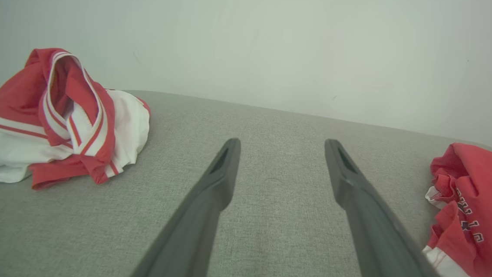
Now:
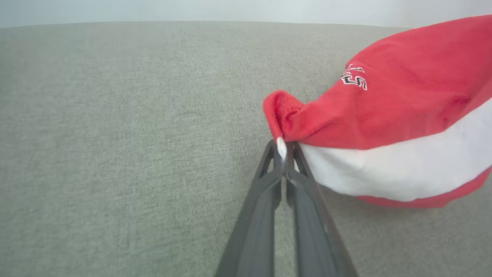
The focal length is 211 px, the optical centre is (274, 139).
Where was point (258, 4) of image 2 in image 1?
[324, 100]
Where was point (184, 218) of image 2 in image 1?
[265, 247]
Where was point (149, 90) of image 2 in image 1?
[251, 158]
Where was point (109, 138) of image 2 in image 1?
hidden
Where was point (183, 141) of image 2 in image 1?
[269, 197]
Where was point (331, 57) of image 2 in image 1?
[379, 157]
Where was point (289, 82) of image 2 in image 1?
hidden
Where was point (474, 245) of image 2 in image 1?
out of view
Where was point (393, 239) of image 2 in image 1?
out of view
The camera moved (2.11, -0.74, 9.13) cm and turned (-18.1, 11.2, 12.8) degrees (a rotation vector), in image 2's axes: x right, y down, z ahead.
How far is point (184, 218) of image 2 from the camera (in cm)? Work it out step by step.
Match in image 1: (265, 247)
Lens distortion: small
Corrected for the turn = (265, 247) rotated by (18.1, -11.2, -12.8) degrees = (241, 178)
Shift in x = 241 - 184 = 57 px
Pixels from centre = 241 - 274 = -33 px
Depth = (focal length * move right - pixels from centre * move ahead) / shift = (211 * 2.11 - (-33) * 9.13) / 57 = (445.21 - (-301.29)) / 57 = 746.5 / 57 = 13.1 cm
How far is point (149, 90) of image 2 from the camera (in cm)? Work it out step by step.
Match in image 1: (251, 158)
Lens distortion: small
Corrected for the turn = (251, 158) rotated by (18.1, -11.2, -12.8) degrees = (204, 100)
Shift in x = 204 - 149 = 55 px
Pixels from centre = 204 - 274 = -70 px
Depth = (focal length * move right - pixels from centre * move ahead) / shift = (211 * 2.11 - (-70) * 9.13) / 55 = (445.21 - (-639.1)) / 55 = 1084.31 / 55 = 19.7 cm
